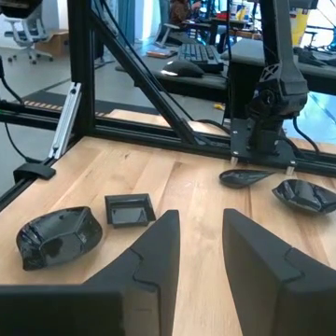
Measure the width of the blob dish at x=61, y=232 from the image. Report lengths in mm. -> 88 mm
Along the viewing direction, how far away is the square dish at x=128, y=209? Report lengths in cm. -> 40.9 cm
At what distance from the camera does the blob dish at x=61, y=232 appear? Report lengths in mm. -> 338 mm
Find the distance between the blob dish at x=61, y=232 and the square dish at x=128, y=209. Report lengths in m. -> 0.098 m
